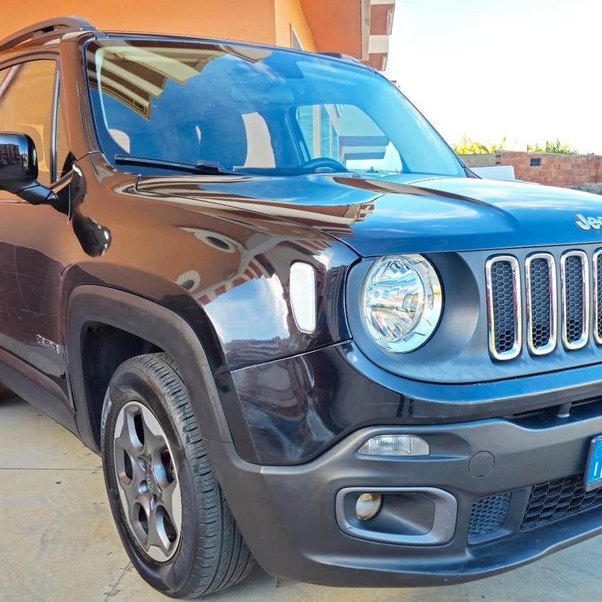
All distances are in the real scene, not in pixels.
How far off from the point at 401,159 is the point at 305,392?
1.61 meters

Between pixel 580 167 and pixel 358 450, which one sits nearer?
pixel 358 450

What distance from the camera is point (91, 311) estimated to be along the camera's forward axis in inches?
83.5

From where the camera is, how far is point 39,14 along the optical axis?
7.19 m

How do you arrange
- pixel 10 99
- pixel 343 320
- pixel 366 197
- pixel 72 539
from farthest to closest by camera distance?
pixel 10 99 → pixel 72 539 → pixel 366 197 → pixel 343 320

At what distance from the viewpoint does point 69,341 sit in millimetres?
2299

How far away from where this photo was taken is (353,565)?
1593 mm

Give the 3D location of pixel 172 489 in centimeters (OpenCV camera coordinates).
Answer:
(-36, 54, 193)

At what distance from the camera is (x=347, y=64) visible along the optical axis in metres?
3.19

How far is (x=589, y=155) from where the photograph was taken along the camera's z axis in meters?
28.7

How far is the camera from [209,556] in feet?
6.06

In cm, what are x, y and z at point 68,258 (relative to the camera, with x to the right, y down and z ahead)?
(-77, -14, 228)

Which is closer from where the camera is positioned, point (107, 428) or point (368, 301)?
point (368, 301)

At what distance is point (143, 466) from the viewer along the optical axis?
2069 millimetres

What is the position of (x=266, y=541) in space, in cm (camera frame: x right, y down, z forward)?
(-9, 59, 166)

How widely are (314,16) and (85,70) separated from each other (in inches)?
355

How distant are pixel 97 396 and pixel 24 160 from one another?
2.69 feet

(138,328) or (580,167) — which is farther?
(580,167)

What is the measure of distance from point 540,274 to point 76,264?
56.1 inches

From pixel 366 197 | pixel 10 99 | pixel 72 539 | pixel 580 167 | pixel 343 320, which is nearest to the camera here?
pixel 343 320

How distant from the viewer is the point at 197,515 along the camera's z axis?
71.3 inches

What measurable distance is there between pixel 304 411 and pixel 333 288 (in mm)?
281

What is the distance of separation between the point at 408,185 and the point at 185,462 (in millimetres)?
1085
